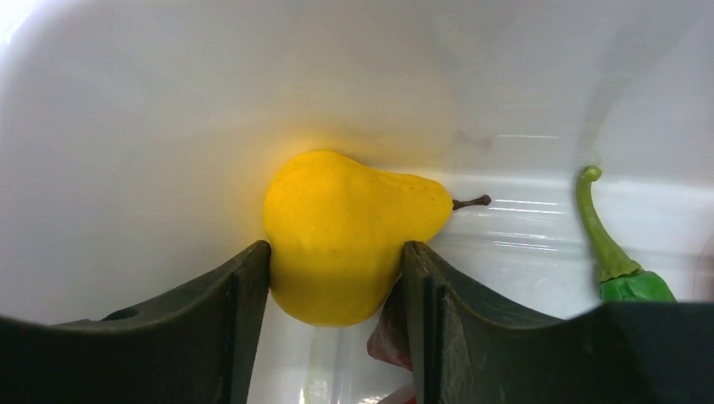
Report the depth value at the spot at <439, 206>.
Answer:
6.2 inches
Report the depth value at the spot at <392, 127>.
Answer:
5.5 inches
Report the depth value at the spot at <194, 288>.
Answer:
3.6 inches
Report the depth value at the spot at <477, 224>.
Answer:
7.0 inches
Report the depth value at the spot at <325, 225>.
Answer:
5.0 inches
